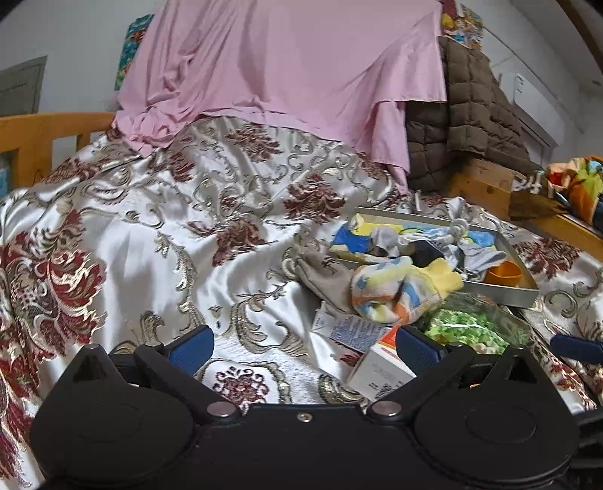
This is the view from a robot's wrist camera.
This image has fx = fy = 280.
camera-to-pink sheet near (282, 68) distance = 0.915 m
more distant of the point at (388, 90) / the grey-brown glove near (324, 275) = The point at (388, 90)
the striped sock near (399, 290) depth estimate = 0.281 m
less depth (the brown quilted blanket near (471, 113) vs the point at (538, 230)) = The point at (538, 230)
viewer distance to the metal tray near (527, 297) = 0.350 m
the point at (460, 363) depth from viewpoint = 0.078 m
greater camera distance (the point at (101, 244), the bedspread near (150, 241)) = The bedspread near (150, 241)
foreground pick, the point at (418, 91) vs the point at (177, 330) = The point at (177, 330)
